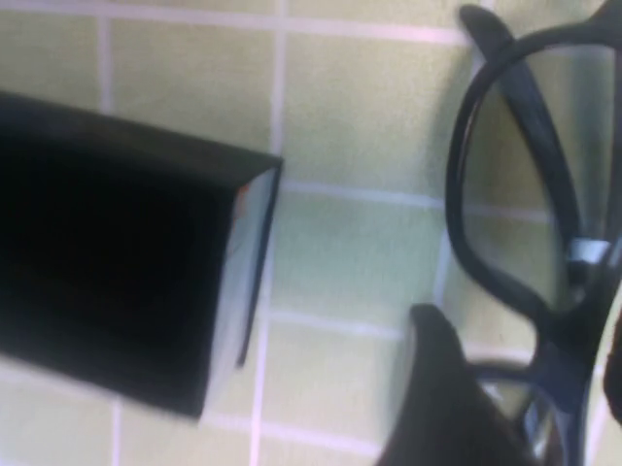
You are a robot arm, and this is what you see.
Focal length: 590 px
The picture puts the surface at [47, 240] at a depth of 138mm.
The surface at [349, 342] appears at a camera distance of 178mm.
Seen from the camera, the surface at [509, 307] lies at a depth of 152mm.
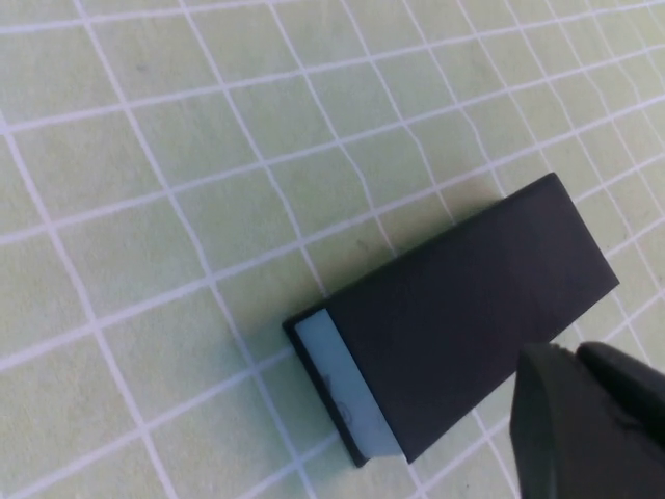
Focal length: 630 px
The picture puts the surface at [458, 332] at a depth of 263mm.
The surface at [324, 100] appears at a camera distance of 315mm.
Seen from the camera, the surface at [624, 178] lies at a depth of 429mm.
